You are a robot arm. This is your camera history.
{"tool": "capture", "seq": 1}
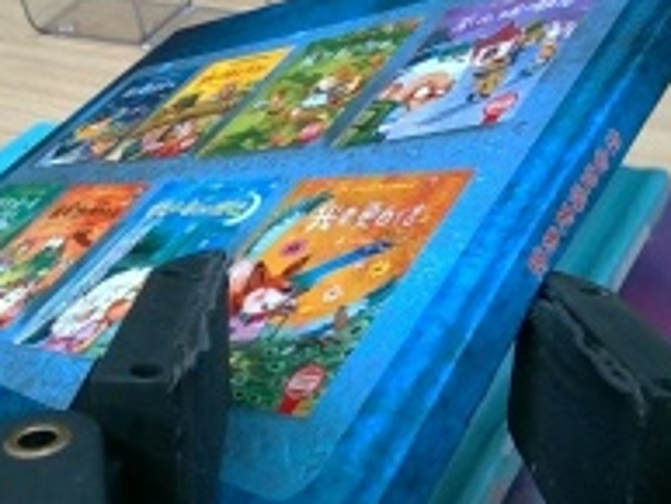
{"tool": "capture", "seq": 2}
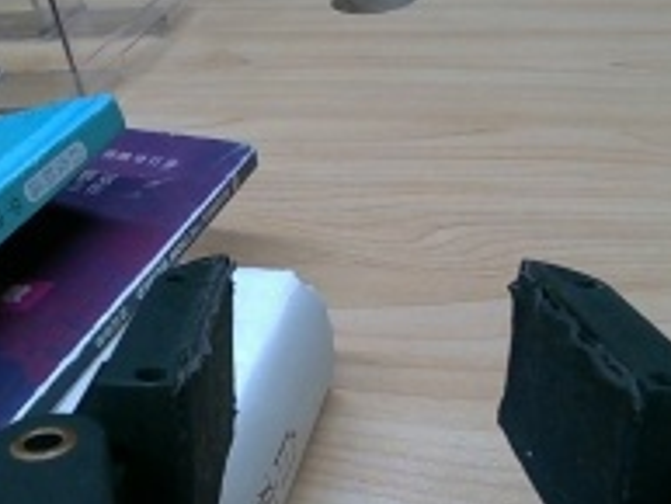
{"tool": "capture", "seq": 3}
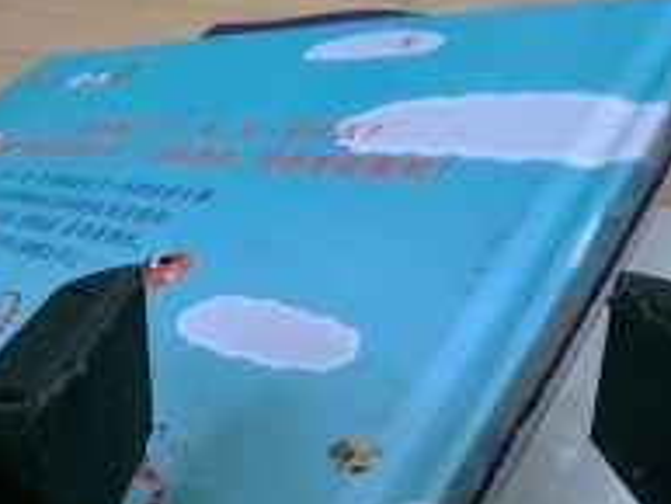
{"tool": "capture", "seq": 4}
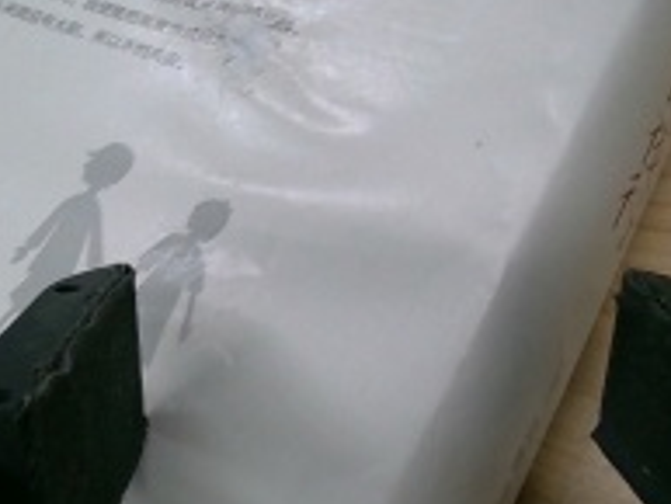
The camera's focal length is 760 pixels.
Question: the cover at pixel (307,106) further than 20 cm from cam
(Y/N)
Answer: N.

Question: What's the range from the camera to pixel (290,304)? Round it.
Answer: It's about 11 cm away.

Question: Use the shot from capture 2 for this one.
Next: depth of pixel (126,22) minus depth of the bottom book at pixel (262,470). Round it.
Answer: Pixel (126,22) is 26 cm farther back.

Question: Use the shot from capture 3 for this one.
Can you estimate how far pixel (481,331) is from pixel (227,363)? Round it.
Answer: 5 cm or so.

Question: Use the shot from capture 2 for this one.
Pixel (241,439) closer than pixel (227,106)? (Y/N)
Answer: Y.

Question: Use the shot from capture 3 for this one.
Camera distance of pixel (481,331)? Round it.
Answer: It's 10 cm away.

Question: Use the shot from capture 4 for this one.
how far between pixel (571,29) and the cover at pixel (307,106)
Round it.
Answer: It comes to 4 cm.

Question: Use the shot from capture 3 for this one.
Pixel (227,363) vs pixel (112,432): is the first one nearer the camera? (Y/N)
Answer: N.

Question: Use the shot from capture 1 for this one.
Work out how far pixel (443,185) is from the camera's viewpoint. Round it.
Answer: About 11 cm.

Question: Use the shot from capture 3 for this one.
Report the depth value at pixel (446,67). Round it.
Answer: About 18 cm.

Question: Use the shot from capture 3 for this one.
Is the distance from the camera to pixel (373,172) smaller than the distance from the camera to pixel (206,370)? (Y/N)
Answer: N.

